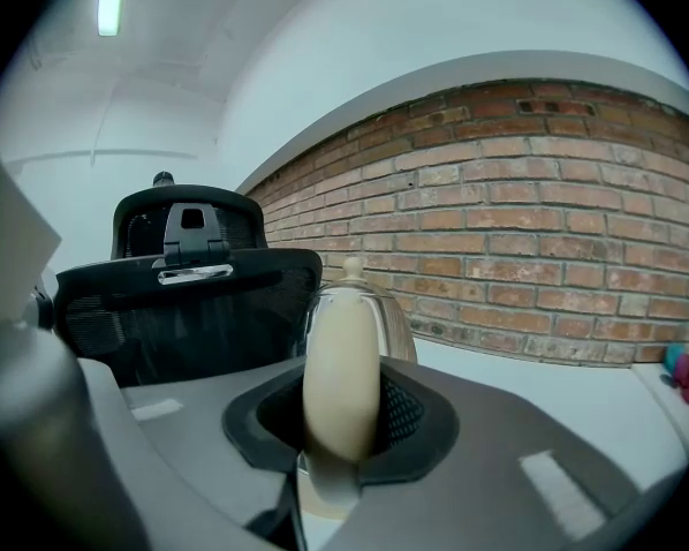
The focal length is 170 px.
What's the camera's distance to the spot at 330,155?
61.7 cm.
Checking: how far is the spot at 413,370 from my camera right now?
8.2 cm.
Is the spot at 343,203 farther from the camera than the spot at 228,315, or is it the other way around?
The spot at 343,203.
